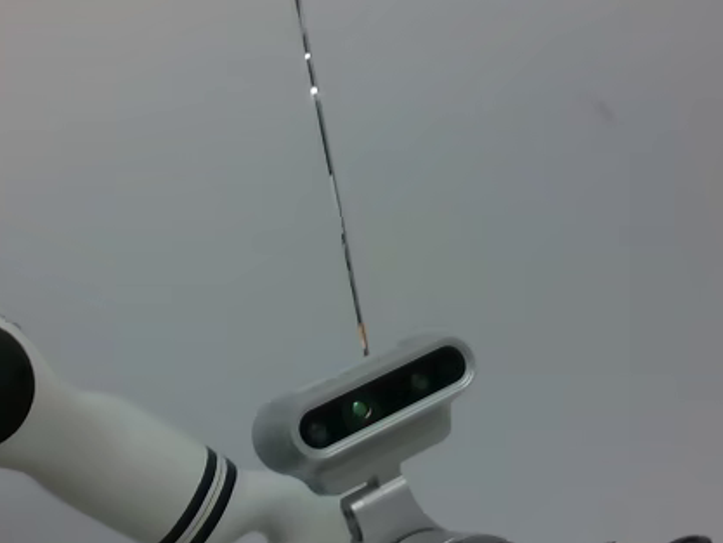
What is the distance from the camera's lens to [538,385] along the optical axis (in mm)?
904

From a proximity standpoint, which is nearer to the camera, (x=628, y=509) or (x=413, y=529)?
(x=413, y=529)

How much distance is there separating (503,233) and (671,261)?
152 millimetres

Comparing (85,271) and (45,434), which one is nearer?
(45,434)

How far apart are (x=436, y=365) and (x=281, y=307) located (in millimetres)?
451

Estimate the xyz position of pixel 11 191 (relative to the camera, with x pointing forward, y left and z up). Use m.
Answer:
(0.829, 0.276, 0.063)

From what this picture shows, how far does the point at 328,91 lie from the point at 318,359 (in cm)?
22.3

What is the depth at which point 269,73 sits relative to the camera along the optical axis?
2.817ft

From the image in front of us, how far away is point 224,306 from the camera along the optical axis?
85.8cm

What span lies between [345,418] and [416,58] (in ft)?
1.741

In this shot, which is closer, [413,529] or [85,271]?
[413,529]

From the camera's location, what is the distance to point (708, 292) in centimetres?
92.4

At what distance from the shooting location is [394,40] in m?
0.875

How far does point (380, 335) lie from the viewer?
0.881 meters

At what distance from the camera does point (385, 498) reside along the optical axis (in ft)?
1.427

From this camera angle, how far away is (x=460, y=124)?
88.6 centimetres

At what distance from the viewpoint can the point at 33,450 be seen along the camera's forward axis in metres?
0.472

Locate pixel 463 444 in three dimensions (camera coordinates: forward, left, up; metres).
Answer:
(0.895, -0.088, -0.149)

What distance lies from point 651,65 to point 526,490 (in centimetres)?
38.0

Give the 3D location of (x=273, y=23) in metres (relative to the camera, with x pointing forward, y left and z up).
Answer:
(0.858, 0.072, 0.201)

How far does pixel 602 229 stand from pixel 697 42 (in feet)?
0.590
